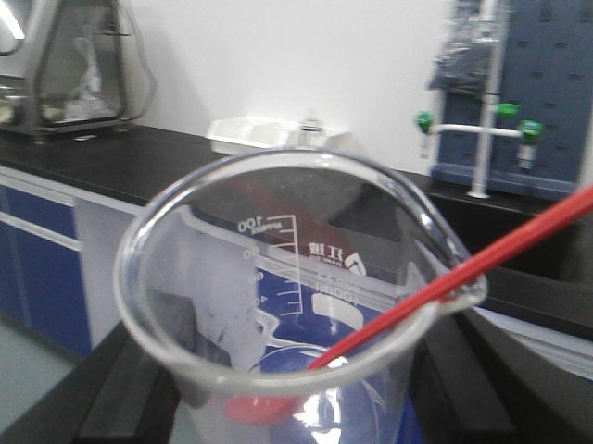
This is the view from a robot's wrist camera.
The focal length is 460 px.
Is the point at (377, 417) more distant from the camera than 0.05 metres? yes
